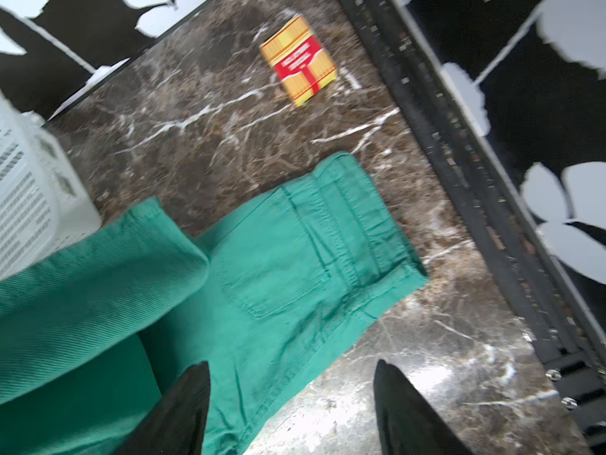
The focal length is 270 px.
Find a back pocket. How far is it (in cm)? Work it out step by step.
Position in the image: (273, 265)
Opposite edges: (241, 220), (290, 303)
Span in pixels = √((290 - 241)² + (303 - 220)²) = 96 px
True span ≈ 12.3 cm
Distance from the camera = focal length × true span / span in pixels = 270 × 12.3 / 96 = 34.6 cm
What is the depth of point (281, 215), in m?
0.347
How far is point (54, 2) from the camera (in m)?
0.373
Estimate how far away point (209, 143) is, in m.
0.415
